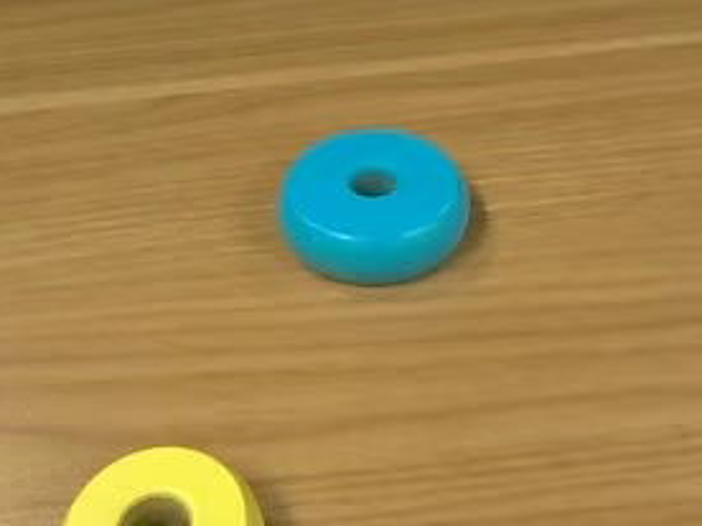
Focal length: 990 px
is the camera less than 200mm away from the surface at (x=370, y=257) Nope.
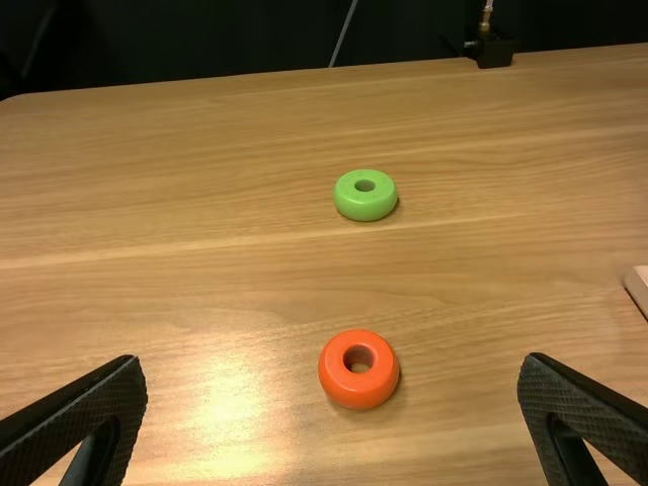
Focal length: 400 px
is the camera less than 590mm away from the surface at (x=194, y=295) Yep.
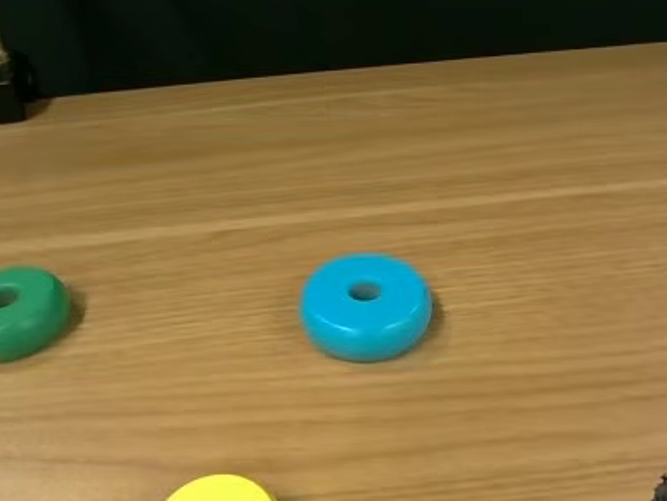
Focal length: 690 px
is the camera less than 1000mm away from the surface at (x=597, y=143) Yep.
